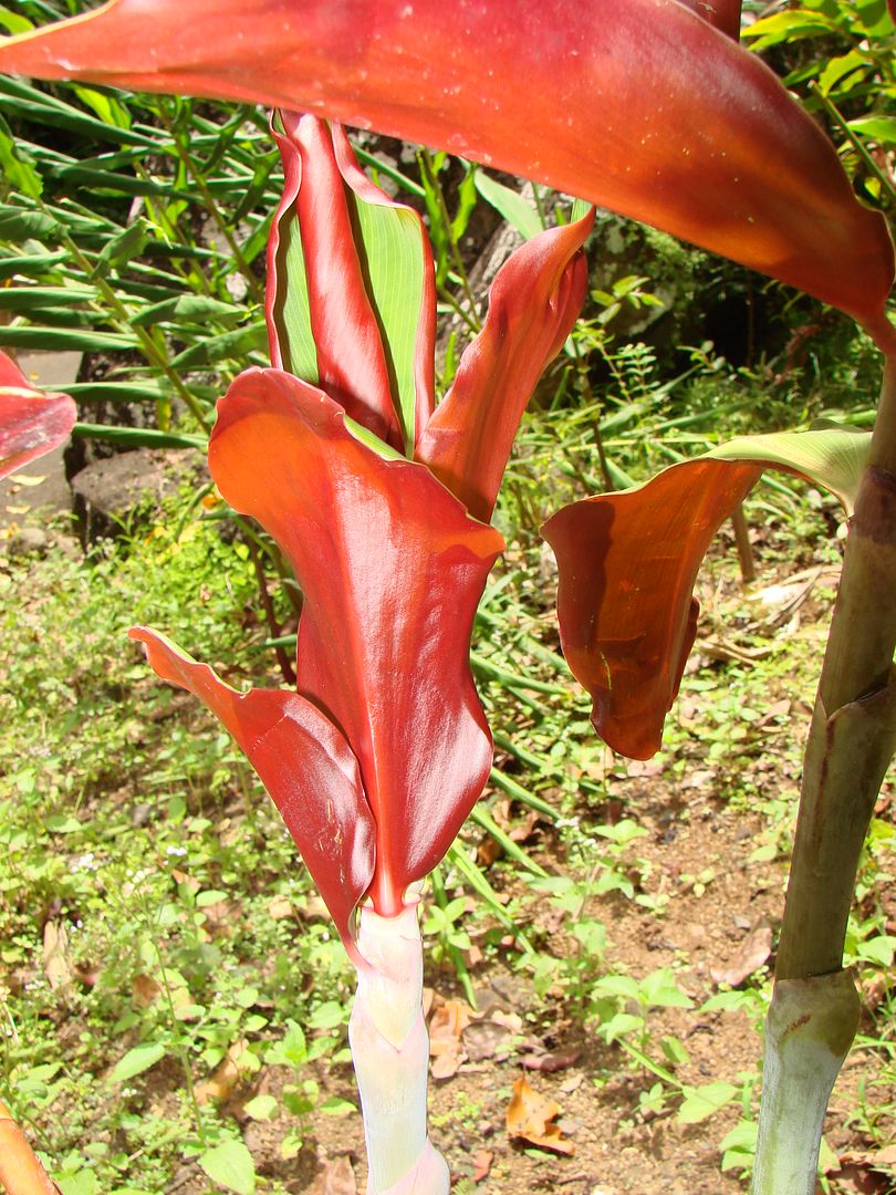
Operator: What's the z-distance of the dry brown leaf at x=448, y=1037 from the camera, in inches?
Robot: 44 inches
